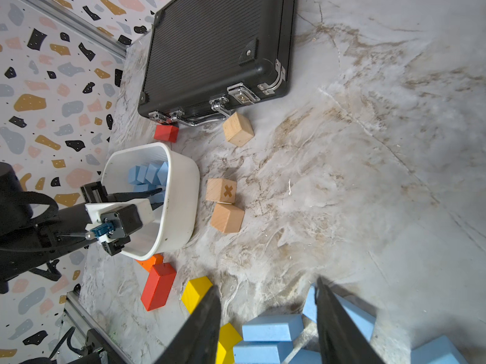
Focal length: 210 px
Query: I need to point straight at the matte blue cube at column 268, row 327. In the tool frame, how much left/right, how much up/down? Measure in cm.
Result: left: 0.2 cm, then down: 13.3 cm
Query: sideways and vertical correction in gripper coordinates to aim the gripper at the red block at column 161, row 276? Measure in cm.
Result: left: 17.1 cm, then down: 18.7 cm
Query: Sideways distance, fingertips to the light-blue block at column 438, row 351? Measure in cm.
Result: right: 11.8 cm
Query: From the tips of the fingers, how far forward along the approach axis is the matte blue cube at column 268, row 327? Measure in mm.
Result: 62 mm
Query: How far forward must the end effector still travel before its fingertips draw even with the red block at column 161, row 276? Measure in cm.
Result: 16.3 cm
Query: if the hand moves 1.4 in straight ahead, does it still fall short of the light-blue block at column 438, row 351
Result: no
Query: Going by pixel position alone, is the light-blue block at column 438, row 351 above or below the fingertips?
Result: below
